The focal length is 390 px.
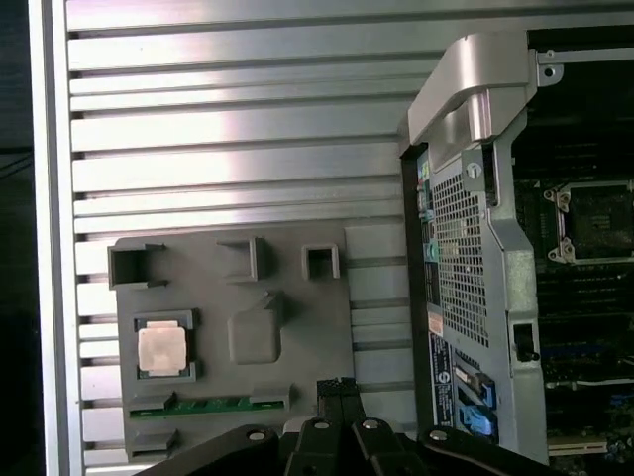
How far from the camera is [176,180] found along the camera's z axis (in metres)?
0.379

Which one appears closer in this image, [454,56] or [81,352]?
[454,56]

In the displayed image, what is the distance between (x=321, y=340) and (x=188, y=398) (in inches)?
5.32

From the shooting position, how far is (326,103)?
0.382 meters

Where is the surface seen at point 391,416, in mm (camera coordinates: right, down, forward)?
(73, 166, 371)

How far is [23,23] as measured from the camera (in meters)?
1.263

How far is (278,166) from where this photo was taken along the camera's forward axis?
1.245 ft

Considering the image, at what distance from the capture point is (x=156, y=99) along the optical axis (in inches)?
15.02

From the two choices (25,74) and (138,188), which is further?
(25,74)

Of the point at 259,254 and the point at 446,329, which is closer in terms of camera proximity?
the point at 446,329

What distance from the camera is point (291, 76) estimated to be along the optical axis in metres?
0.383

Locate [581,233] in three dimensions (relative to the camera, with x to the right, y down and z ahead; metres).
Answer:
(0.243, -0.008, 0.356)

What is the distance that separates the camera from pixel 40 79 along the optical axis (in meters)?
0.380

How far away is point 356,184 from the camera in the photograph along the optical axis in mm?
380

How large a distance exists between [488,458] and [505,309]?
129 mm

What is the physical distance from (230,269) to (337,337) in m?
0.119

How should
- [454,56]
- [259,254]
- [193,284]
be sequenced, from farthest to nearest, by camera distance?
[193,284] > [259,254] > [454,56]

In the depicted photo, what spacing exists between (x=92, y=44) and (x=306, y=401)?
1.324ft

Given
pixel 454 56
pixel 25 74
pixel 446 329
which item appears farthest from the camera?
pixel 25 74

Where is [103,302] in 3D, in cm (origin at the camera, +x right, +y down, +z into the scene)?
(-20.4, 5.9, 37.6)

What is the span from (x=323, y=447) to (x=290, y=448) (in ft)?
0.046

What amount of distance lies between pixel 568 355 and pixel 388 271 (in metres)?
0.169

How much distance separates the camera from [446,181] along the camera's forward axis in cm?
28.9
